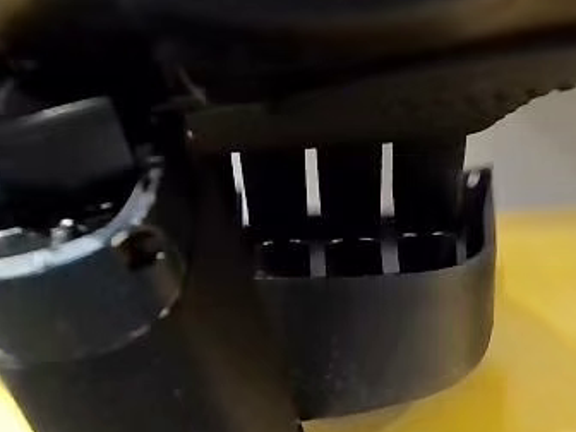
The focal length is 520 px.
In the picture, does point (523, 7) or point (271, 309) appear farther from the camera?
point (271, 309)

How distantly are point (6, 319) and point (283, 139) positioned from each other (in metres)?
0.040

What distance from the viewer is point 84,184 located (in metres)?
0.060

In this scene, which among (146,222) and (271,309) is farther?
(271,309)

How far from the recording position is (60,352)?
0.179ft

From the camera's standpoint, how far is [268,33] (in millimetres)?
54

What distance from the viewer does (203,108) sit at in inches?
2.49

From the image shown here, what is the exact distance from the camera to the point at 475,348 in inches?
4.16

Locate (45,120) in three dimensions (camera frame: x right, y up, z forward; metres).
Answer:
(-0.026, 0.010, 0.058)

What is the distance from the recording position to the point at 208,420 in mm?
60

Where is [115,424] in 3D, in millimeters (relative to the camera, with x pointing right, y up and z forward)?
(-20, -24, 58)

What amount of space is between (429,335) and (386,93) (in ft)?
0.170

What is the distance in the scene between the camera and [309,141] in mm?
73

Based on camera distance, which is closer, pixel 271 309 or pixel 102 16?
pixel 102 16

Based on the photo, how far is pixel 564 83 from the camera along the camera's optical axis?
6.2cm

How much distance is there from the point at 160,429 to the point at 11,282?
23mm

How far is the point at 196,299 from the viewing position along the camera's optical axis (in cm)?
5.8

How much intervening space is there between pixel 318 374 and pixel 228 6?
0.201 ft

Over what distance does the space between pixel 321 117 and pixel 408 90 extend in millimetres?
11

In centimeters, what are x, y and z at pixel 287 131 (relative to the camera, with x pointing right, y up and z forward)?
(0.0, 1.1, 7.0)
